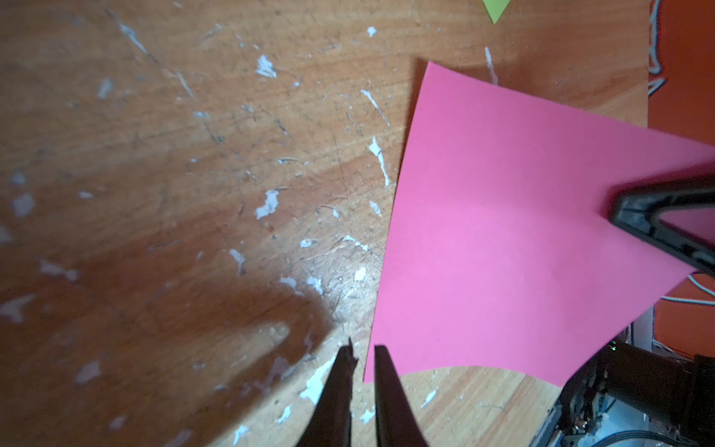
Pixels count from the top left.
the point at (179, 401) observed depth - 82 mm
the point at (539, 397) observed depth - 236 mm
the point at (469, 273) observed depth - 143 mm
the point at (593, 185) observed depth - 135 mm
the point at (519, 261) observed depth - 144 mm
